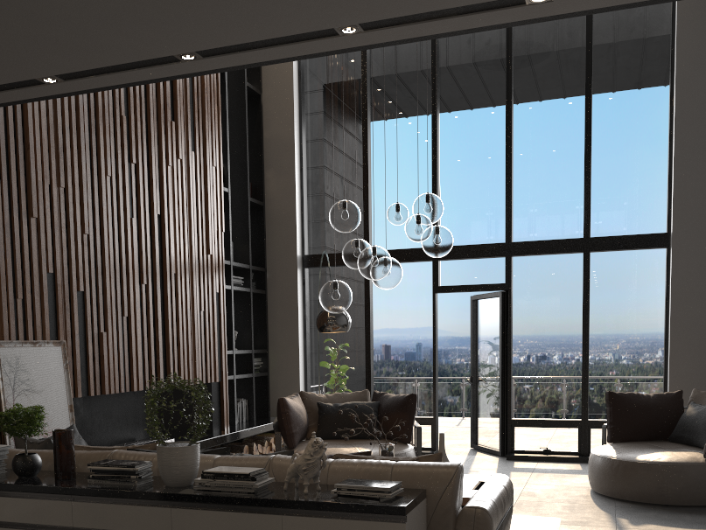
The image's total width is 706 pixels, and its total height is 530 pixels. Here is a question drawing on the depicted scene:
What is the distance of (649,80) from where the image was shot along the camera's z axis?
352 inches

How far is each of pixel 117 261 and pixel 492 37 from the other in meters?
5.29

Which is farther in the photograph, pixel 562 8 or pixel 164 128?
pixel 164 128

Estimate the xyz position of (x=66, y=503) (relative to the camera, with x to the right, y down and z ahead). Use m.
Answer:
(-1.44, 1.18, 3.66)

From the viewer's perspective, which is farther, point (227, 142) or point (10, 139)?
point (227, 142)

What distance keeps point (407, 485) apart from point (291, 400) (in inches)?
156

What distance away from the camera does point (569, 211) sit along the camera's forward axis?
9056 mm

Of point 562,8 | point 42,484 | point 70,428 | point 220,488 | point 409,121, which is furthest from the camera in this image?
point 409,121

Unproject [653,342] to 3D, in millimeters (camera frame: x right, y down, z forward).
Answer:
(3340, 865, 8625)

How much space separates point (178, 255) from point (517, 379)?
165 inches

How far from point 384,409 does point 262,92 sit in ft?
14.9

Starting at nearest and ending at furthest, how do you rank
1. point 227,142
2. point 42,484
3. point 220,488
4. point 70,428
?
point 220,488, point 42,484, point 70,428, point 227,142

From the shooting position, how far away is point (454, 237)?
31.0 ft

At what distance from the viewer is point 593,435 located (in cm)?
869

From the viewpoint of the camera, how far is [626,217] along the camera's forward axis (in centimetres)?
886

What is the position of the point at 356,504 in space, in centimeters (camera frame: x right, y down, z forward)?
(2, 102, 319)

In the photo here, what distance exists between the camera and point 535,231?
9.15m

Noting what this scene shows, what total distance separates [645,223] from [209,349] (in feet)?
16.3

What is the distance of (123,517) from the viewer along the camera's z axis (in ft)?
11.6

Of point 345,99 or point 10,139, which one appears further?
point 345,99

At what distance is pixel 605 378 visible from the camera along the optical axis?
28.7ft

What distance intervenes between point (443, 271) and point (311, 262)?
1.68 m

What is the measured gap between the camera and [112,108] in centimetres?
671
